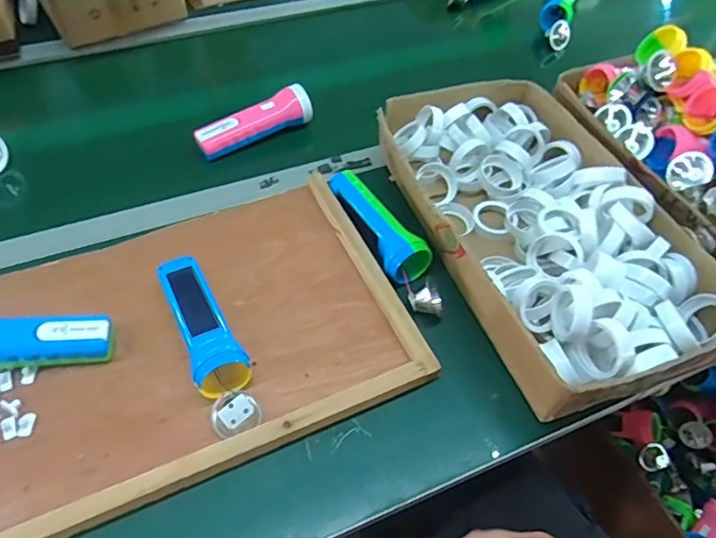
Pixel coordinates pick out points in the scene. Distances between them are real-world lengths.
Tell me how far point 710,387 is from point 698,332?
0.431 m

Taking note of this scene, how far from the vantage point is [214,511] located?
0.421 m

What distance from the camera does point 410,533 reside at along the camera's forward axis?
1.803 ft

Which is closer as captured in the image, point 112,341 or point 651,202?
point 112,341

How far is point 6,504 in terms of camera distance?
411 mm

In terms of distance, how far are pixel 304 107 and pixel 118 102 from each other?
1.411 feet

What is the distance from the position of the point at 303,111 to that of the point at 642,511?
0.706m

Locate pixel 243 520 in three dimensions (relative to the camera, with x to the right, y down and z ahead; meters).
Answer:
(-0.093, 0.205, 0.418)

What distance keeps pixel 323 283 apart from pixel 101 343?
22.4 centimetres

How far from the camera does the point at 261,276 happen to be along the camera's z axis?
568 millimetres

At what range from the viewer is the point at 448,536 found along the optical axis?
1.715 ft

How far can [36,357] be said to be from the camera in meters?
0.464

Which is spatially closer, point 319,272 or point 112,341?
point 112,341

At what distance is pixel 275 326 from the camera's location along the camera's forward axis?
532 millimetres

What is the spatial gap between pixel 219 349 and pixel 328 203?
233 mm

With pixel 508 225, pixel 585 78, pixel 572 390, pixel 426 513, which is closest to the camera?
pixel 572 390

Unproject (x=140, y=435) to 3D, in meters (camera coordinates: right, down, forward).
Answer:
(-0.192, 0.148, 0.455)

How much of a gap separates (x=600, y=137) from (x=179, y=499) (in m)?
0.610

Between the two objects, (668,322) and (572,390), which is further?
(668,322)

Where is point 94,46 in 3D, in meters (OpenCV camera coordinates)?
(-0.440, -0.369, 0.897)

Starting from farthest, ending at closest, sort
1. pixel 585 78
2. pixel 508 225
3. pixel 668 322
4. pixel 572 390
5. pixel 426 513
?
pixel 585 78, pixel 508 225, pixel 426 513, pixel 668 322, pixel 572 390

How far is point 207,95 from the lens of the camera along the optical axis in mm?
1012

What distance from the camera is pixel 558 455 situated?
2.467 ft
